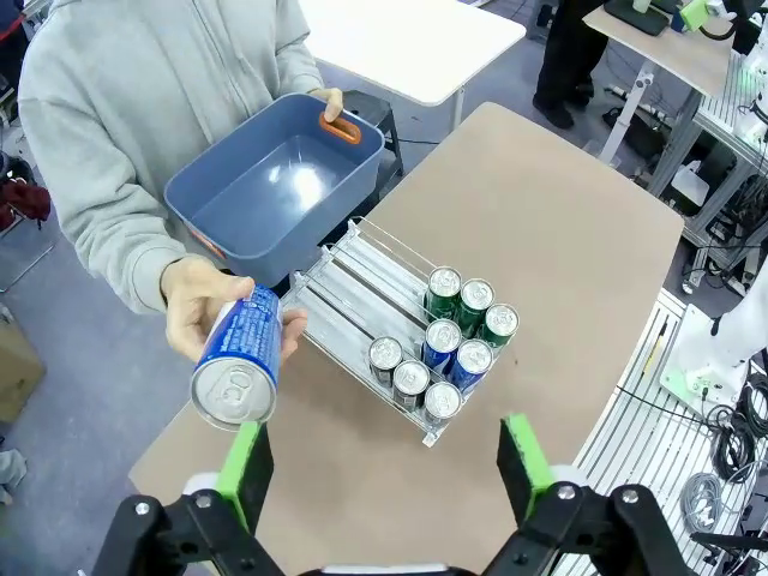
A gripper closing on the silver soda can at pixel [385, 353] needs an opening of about 1.8 inches.
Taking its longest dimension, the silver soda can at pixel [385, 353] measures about 2.5 inches.
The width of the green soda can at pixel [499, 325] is 1.9 inches.
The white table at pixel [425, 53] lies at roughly 45.0 inches from the camera.
